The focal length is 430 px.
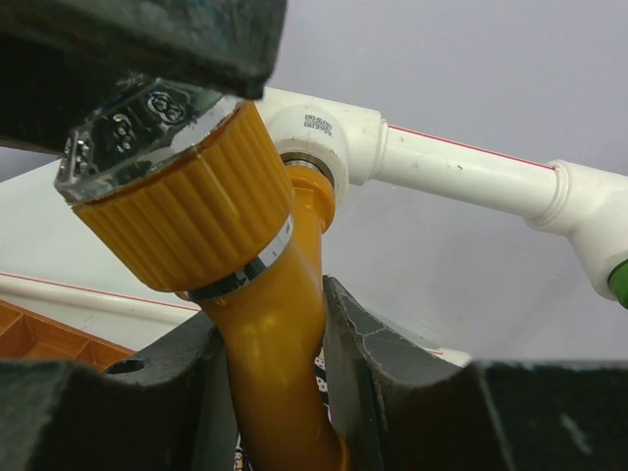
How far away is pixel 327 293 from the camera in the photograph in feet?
0.41

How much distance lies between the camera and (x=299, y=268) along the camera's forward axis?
9.2 cm

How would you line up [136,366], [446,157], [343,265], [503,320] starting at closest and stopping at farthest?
1. [136,366]
2. [446,157]
3. [503,320]
4. [343,265]

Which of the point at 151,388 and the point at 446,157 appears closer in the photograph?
the point at 151,388

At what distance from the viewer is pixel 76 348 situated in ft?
1.52

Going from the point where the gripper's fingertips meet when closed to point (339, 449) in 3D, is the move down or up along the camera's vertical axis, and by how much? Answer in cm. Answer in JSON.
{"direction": "down", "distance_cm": 3.0}

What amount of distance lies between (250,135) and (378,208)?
0.51 metres

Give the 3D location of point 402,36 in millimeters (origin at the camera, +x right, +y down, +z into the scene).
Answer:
(96, -217, 468)

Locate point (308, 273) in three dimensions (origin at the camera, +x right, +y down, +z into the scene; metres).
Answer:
(-0.001, 0.009, 0.096)

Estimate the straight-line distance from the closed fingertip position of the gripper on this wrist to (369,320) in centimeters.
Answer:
5.2

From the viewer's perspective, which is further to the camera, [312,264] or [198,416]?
[312,264]

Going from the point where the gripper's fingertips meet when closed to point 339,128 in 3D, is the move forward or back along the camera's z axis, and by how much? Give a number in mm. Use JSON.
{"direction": "forward", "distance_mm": 23}

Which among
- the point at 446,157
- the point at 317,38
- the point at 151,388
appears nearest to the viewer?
the point at 151,388

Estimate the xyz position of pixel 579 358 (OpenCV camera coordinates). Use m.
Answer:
(0.340, 0.158, 0.561)

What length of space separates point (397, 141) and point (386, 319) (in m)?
0.50

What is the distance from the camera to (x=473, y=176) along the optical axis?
0.626ft

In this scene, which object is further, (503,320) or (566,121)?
(503,320)

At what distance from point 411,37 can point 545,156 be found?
192mm

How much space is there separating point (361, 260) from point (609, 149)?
31.9cm

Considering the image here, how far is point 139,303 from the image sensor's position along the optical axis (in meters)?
0.54

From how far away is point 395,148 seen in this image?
0.18 m

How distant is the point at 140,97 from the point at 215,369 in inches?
1.89

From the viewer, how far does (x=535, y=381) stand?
3.5 cm

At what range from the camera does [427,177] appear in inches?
7.50

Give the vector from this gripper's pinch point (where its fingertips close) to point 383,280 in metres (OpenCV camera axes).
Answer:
(0.111, 0.048, 0.479)

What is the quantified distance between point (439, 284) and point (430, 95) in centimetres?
25.3

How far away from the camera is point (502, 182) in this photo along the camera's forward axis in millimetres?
192
